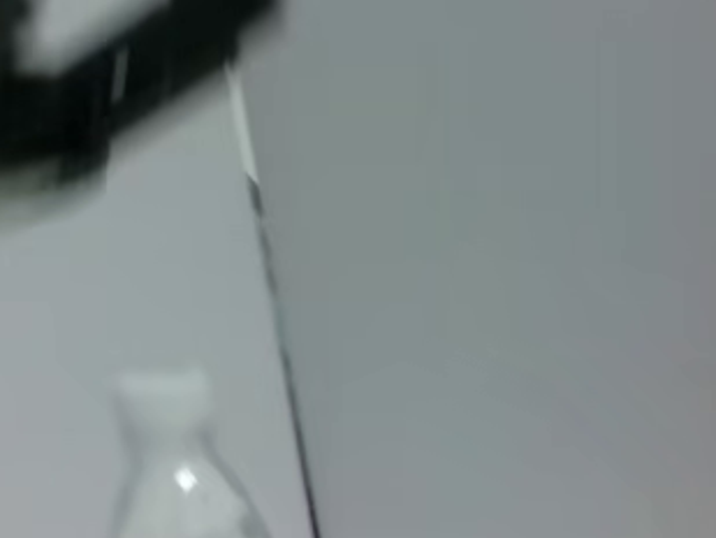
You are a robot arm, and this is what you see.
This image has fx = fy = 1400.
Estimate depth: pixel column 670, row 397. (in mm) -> 689
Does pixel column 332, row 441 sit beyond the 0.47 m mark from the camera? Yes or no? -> Yes.
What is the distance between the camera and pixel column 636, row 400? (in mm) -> 707
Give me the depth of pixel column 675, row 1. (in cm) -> 64.2
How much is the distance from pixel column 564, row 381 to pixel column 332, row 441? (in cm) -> 22.3
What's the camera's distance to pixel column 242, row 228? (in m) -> 0.940
